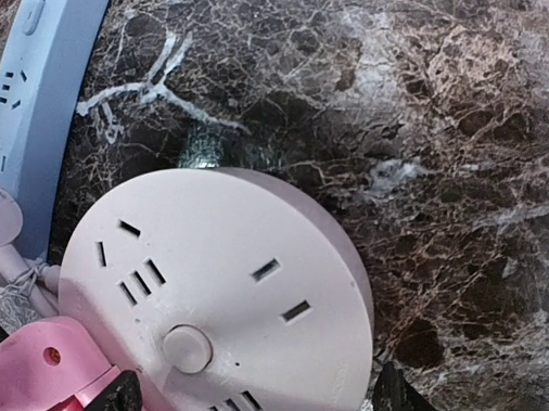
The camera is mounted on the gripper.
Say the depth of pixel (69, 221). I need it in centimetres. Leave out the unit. 16.0
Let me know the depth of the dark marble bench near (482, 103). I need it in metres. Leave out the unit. 0.099
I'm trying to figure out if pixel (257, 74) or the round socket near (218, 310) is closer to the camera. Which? round socket near (218, 310)
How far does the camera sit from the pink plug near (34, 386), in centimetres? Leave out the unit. 8.4
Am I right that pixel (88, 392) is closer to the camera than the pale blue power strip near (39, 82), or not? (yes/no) yes
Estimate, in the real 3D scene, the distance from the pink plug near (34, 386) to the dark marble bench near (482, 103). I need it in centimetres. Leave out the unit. 15.8
